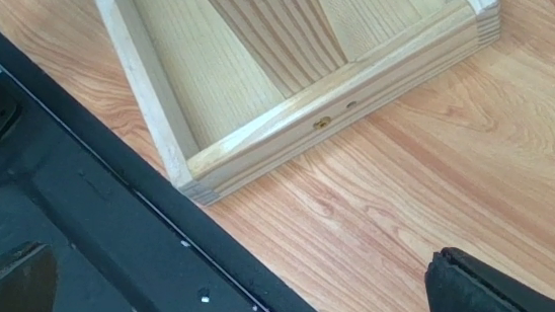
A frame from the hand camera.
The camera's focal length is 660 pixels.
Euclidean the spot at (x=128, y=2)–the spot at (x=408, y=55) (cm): 24.8
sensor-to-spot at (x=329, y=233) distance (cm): 44.9
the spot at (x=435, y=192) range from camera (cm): 43.5
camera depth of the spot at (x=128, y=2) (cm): 53.7
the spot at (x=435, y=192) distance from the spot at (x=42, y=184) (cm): 31.6
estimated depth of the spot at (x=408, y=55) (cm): 41.4
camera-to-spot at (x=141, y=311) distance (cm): 47.1
